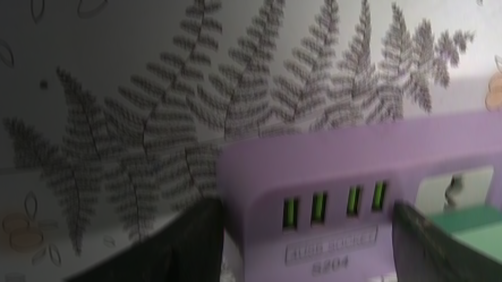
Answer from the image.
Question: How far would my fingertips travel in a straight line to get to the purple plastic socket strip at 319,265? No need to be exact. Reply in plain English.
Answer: 2 cm away.

